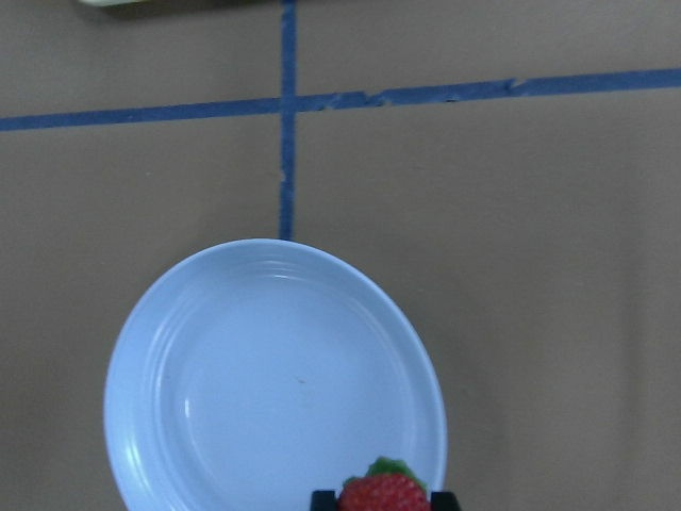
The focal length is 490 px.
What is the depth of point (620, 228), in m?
0.253
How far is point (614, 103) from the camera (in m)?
0.256
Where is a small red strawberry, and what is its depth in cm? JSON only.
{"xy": [388, 489], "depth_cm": 14.7}
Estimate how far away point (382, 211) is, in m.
0.285
